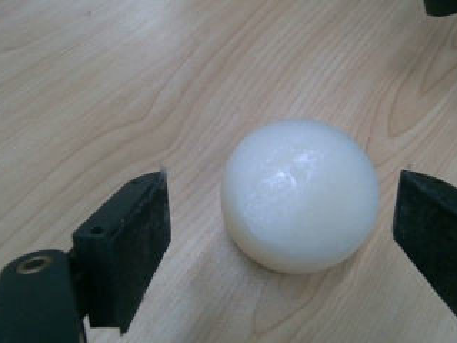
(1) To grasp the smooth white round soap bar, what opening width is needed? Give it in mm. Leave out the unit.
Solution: 63
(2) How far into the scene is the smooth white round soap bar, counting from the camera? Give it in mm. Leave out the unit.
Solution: 118
